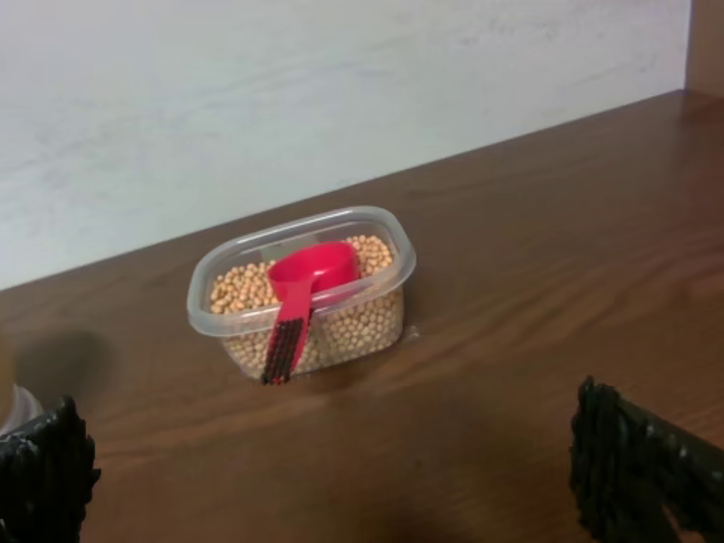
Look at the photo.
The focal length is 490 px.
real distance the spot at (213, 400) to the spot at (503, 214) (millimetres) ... 314
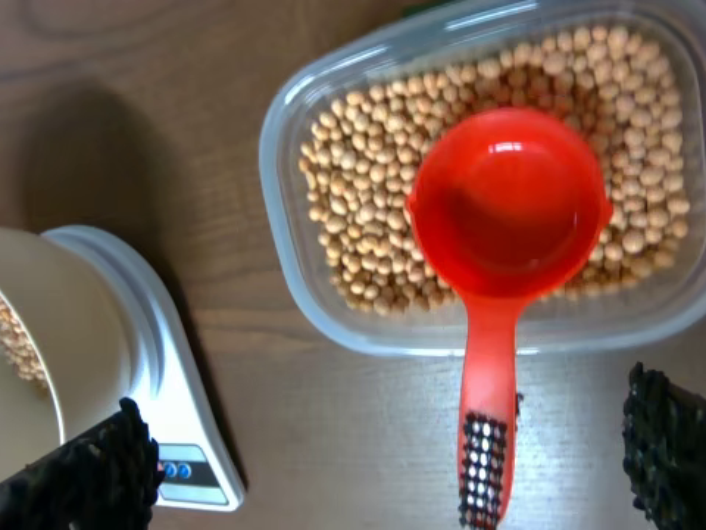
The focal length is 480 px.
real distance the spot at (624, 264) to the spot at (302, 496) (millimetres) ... 269
